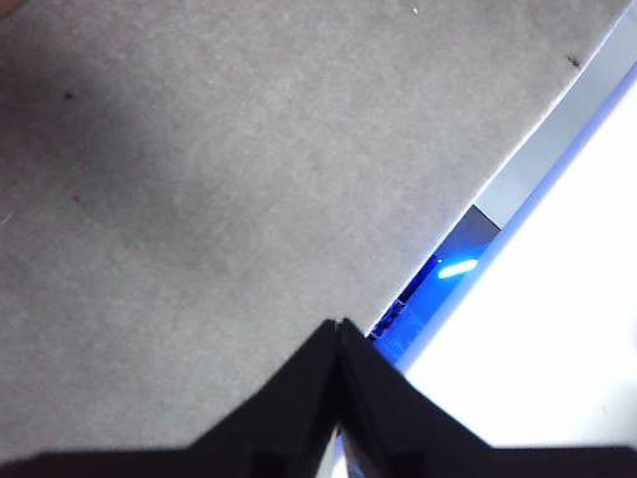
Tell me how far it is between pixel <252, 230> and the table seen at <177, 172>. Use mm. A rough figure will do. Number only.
46

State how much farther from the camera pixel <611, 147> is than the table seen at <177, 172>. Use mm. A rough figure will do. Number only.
51

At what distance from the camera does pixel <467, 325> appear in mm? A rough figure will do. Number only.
305

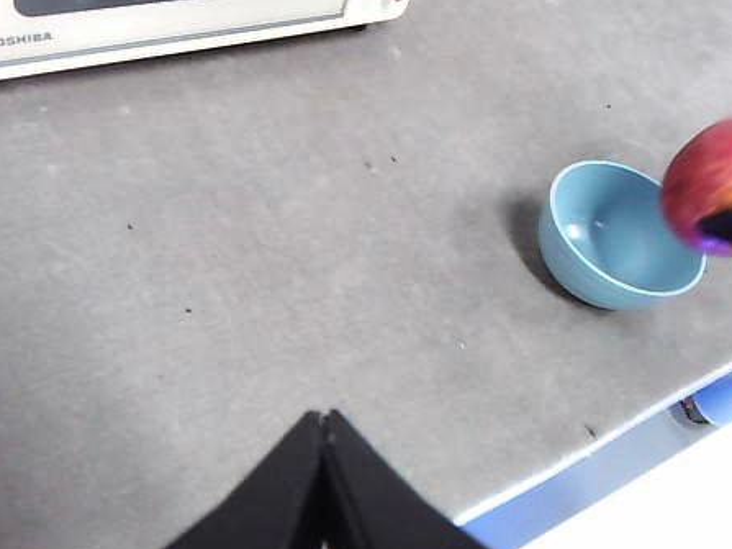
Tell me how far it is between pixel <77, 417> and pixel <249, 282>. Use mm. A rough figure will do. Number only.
138

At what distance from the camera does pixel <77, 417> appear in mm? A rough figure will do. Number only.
401

